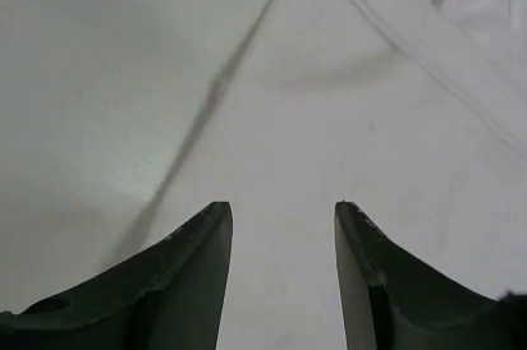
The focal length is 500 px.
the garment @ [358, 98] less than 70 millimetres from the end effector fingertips No.
